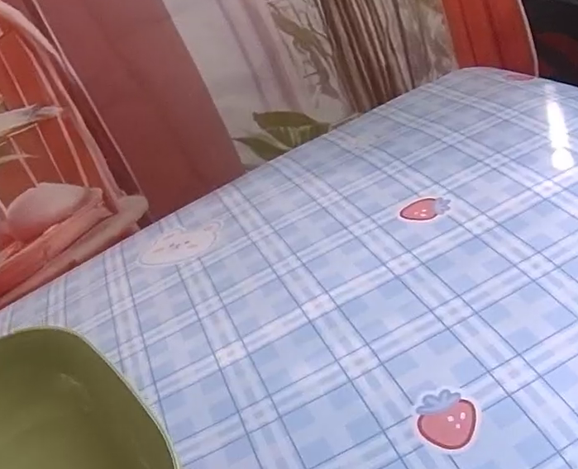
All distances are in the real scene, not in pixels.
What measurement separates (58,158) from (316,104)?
0.282m

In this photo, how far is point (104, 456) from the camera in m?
0.169

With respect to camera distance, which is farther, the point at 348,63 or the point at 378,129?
the point at 348,63

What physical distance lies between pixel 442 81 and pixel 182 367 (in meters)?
0.367

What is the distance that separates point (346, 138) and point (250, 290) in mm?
194

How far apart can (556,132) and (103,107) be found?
1.389 ft

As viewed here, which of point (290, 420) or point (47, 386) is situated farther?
point (290, 420)

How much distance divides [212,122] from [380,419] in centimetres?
46.2

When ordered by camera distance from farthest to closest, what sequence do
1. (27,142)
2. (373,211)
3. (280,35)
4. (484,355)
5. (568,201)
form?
(280,35)
(27,142)
(373,211)
(568,201)
(484,355)

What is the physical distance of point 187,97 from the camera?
629 mm

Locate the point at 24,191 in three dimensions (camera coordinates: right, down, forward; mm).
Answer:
(-267, -52, 598)

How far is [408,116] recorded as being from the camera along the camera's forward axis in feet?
1.630

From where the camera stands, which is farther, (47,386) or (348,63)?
(348,63)

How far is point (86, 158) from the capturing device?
0.616 metres

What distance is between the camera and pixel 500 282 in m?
0.292

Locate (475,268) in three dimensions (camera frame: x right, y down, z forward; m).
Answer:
(0.095, 0.014, 0.306)

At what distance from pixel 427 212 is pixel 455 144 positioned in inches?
3.46

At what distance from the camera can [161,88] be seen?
2.025 feet

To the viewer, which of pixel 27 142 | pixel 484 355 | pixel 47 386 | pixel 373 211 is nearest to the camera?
pixel 47 386

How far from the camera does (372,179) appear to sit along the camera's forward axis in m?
0.423

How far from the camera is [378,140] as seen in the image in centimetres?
47.6

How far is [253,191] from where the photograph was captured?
0.476 m

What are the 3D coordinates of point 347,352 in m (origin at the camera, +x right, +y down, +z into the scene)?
(0.028, 0.054, 0.287)
